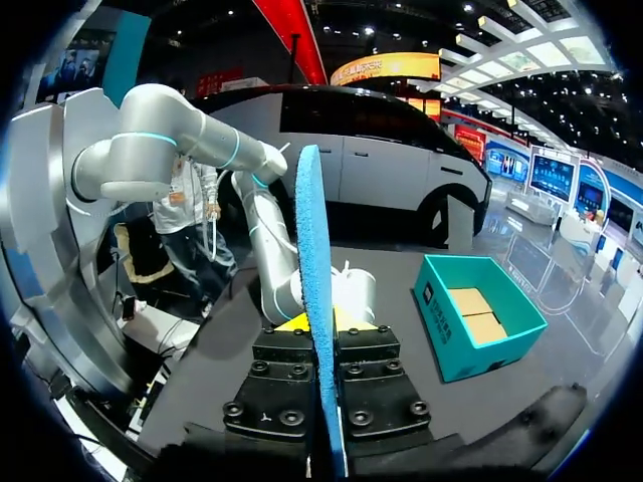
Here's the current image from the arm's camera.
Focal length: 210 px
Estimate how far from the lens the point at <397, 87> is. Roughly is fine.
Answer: It's 17 ft away.
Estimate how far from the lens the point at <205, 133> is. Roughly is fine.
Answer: It's 1 ft away.
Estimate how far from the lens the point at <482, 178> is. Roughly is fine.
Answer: It's 7 ft away.
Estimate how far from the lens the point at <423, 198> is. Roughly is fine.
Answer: It's 8 ft away.
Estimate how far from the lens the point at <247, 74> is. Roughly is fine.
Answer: It's 15 ft away.
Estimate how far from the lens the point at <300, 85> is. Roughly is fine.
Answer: It's 7 ft away.
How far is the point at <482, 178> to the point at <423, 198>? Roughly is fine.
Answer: I'd say 3 ft.
